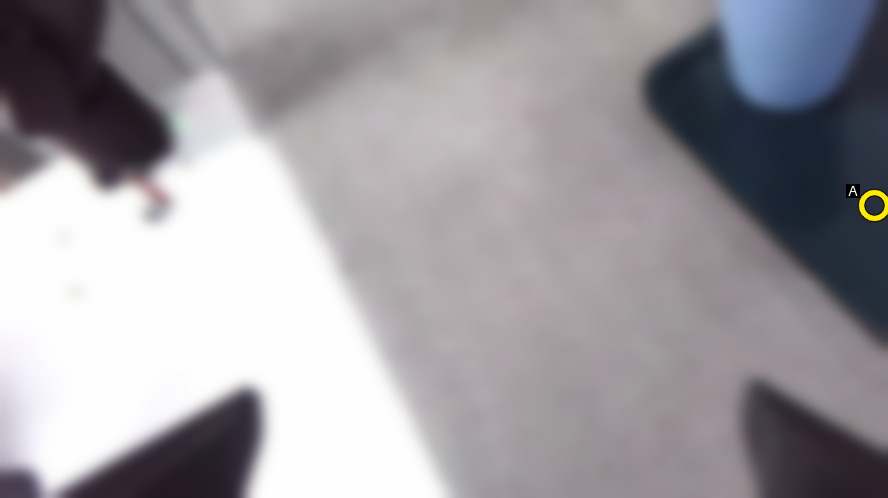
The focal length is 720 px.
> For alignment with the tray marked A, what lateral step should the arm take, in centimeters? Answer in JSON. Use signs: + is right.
{"right_cm": 17.3}
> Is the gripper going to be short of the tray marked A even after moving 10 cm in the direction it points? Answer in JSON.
{"value": true}
